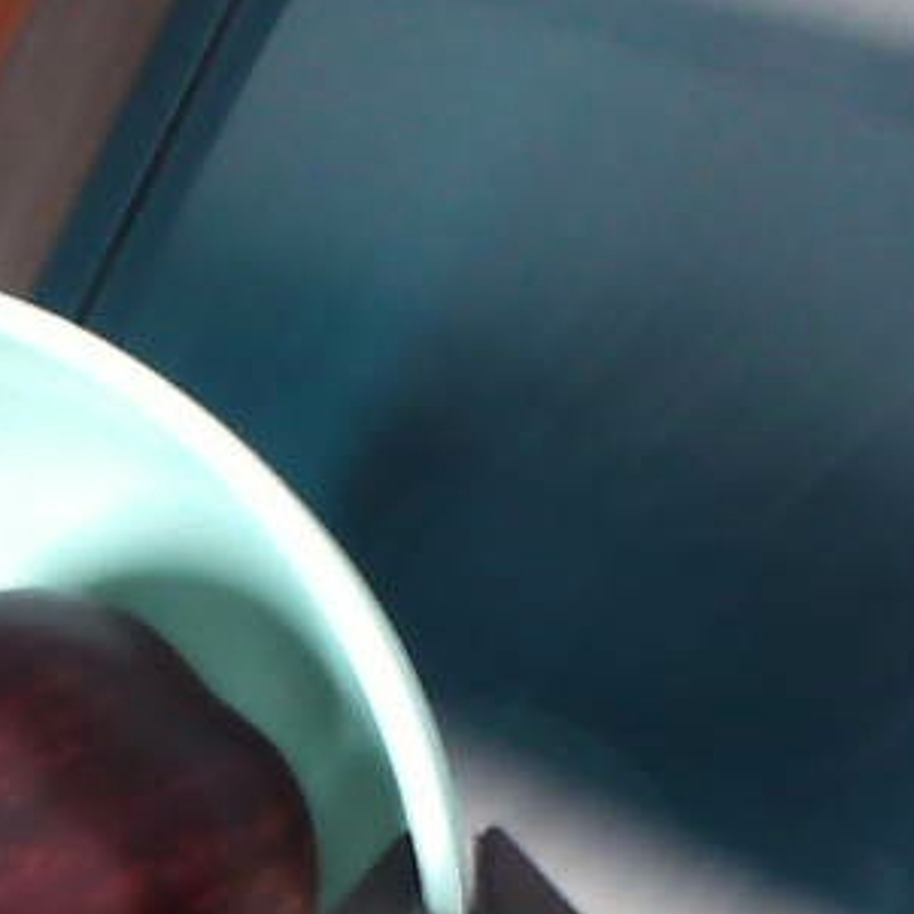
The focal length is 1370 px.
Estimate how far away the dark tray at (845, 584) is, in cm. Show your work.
Actual span ≈ 15.1 cm
Edge pixels: (656, 834), (862, 50)
Span in the image = √((862 - 656)² + (834 - 50)²) = 811 px
Depth = focal length · actual span / span in the image = 1370 · 15.1 / 811 = 25.5 cm
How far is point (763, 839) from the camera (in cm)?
23.4
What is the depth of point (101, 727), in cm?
12.2
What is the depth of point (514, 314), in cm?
26.5
